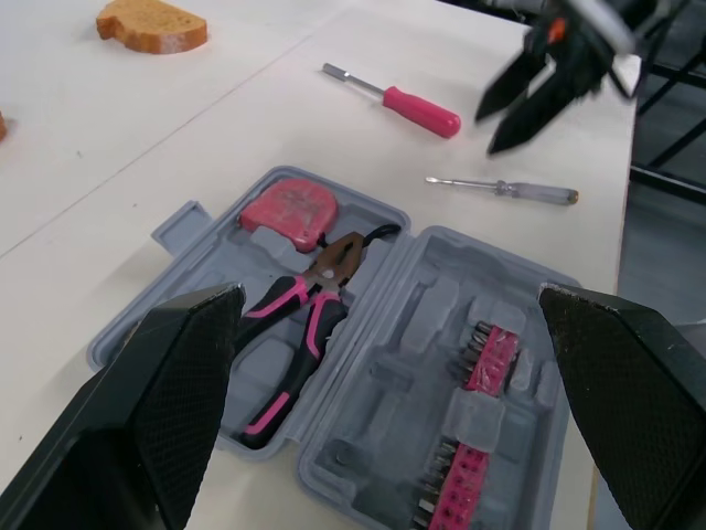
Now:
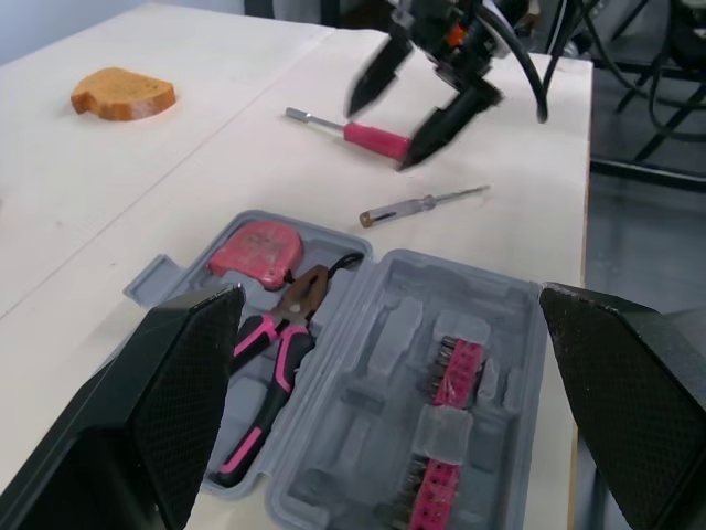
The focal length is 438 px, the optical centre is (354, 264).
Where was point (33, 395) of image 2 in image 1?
[50, 331]
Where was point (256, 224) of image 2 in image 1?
[291, 181]
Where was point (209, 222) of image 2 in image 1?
[239, 173]
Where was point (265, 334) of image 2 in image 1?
[297, 296]
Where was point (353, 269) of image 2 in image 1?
[390, 241]
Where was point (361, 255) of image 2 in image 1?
[398, 227]
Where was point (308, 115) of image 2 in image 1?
[346, 74]
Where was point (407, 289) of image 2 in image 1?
[443, 269]
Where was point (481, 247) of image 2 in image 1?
[518, 235]
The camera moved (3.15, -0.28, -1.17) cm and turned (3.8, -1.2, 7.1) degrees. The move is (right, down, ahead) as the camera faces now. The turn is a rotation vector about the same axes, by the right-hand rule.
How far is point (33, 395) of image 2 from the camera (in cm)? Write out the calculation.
In image 1: (50, 331)
Lens distortion: small
Corrected for the turn = (50, 331) rotated by (-3.8, 1.2, -7.1) degrees = (71, 397)
Parallax in x = 71 − 33 = 38 px
Pixels from centre = 71 − 354 = -283 px
Depth = (focal length × move right − pixels from centre × move ahead) ÷ parallax = (438 × 3.15 − (-283) × (-1.17)) ÷ 38 = (1379.7 − 331.11) ÷ 38 = 1048.59 ÷ 38 = 27.6 cm
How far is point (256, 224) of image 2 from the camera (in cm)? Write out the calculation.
In image 1: (291, 181)
Lens distortion: small
Corrected for the turn = (291, 181) rotated by (-3.8, 1.2, -7.1) degrees = (293, 219)
Parallax in x = 293 − 256 = 37 px
Pixels from centre = 293 − 354 = -61 px
Depth = (focal length × move right − pixels from centre × move ahead) ÷ parallax = (438 × 3.15 − (-61) × (-1.17)) ÷ 37 = (1379.7 − 71.37) ÷ 37 = 1308.33 ÷ 37 = 35.4 cm
